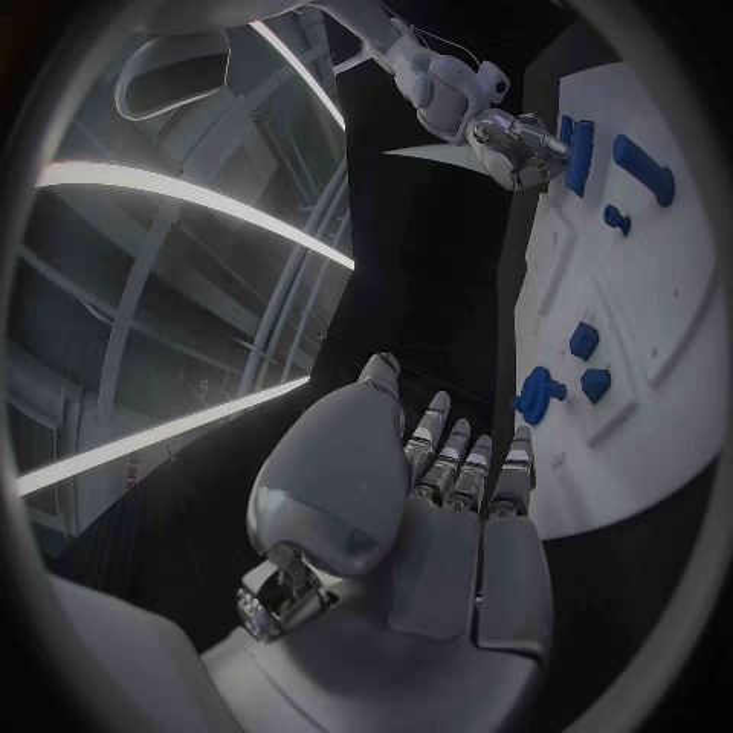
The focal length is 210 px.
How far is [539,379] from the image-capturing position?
0.171m

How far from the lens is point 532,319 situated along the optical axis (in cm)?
24.0

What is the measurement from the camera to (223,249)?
1848 mm

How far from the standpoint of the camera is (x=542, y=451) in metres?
0.150

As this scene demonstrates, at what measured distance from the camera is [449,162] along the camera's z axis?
85.4 cm

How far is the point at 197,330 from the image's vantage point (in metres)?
1.856

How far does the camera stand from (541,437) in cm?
16.0

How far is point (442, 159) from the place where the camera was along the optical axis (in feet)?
2.835
